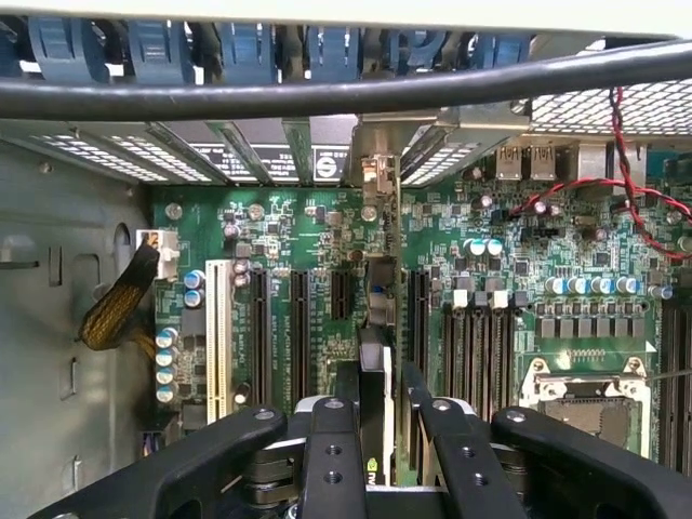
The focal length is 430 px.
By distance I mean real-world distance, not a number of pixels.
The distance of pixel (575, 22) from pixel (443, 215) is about fifteen centimetres.
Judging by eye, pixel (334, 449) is nine centimetres from the camera.
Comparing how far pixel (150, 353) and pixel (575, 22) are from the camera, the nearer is pixel (575, 22).
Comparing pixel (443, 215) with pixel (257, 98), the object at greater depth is pixel (443, 215).
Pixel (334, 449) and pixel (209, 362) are fourteen centimetres apart.
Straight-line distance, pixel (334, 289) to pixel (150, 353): ten centimetres.
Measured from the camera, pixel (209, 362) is twenty-one centimetres away.
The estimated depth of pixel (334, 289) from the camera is twenty-two centimetres.
